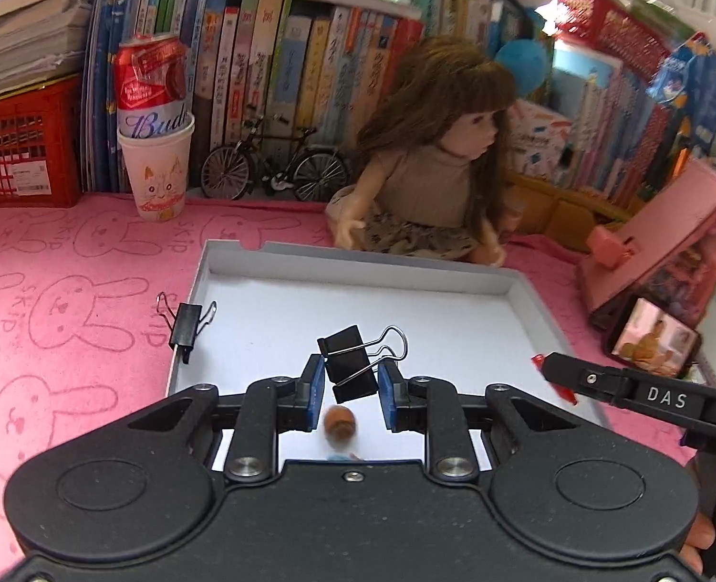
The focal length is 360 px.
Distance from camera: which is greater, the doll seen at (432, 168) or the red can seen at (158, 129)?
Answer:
The doll.
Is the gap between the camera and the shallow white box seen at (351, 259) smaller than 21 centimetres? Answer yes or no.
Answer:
No.
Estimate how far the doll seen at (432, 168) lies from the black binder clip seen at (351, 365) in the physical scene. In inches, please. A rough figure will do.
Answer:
9 inches.
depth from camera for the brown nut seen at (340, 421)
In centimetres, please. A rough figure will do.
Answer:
20 centimetres.
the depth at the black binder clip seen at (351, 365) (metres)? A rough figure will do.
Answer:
0.16 metres.
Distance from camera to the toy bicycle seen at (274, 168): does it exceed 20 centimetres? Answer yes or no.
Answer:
Yes.
